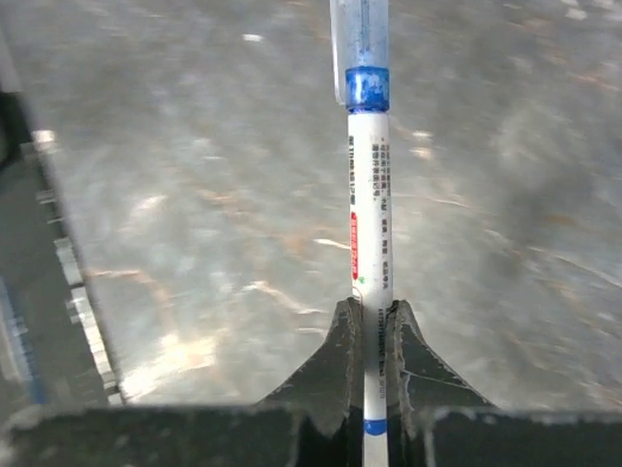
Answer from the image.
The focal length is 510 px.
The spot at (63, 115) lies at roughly 33.6 cm from the camera.
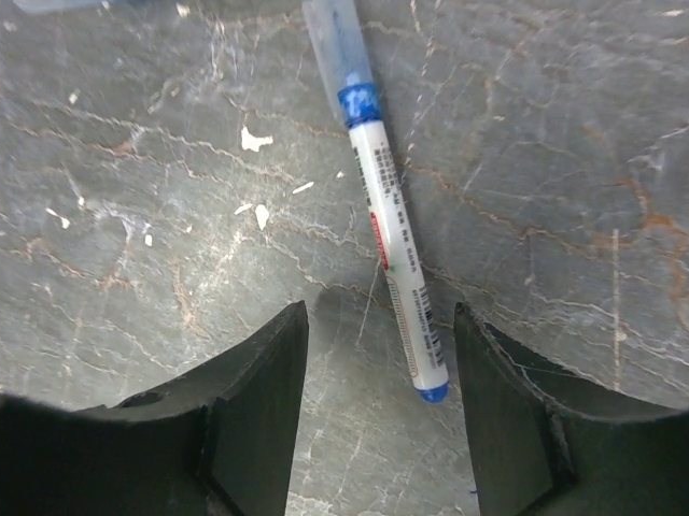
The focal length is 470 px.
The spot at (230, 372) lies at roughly 9.1 cm from the camera.
